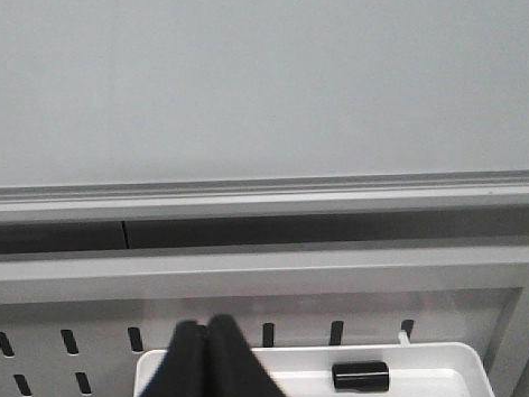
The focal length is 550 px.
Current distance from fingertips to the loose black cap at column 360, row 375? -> The Euclidean distance from the gripper fingertips to the loose black cap at column 360, row 375 is 24 cm.
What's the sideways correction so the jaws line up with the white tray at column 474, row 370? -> The off-center distance of the white tray at column 474, row 370 from the gripper centerline is 15 cm to the right.
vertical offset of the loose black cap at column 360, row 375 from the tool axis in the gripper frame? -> For the arm to point straight at the loose black cap at column 360, row 375, its up/down shift in the tool frame is 14 cm down.
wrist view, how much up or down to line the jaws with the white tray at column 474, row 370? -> For the arm to point straight at the white tray at column 474, row 370, its up/down shift in the gripper's own frame is 12 cm down.
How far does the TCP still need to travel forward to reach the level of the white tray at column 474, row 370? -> The fingertips would draw even with the white tray at column 474, row 370 after a forward move of 16 cm.
